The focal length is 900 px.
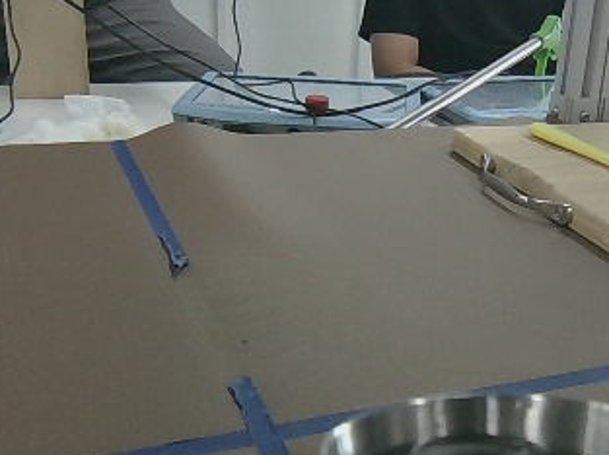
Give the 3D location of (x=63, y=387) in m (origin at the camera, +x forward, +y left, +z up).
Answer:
(0.356, 0.091, -0.061)

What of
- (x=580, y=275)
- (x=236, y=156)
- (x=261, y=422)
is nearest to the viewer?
(x=261, y=422)

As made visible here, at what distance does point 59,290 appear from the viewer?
437mm

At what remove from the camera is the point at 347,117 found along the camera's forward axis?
1.078 m

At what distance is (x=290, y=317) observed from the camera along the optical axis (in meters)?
0.414

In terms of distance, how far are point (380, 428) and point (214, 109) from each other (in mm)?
985

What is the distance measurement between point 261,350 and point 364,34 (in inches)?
61.50

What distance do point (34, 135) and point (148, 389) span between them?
708 mm

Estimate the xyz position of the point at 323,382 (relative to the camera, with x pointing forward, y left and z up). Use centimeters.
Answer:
(36.0, -0.8, -6.2)

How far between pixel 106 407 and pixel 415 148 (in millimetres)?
403

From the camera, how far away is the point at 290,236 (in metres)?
0.512

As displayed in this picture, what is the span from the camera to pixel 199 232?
512 millimetres

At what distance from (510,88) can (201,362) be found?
0.996 m

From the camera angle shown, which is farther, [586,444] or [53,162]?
[53,162]

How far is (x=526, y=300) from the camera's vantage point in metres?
0.436

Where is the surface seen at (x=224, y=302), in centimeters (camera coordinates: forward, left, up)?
(42.9, 3.7, -3.5)

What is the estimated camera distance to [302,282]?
45.2 cm

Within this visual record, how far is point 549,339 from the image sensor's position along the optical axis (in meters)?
0.396

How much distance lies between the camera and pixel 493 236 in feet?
1.704

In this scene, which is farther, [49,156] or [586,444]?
[49,156]

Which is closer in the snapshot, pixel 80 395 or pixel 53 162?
pixel 80 395

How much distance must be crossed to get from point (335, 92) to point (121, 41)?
46.6 centimetres

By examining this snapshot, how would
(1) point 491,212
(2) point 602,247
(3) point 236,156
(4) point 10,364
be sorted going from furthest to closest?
(3) point 236,156 → (1) point 491,212 → (2) point 602,247 → (4) point 10,364
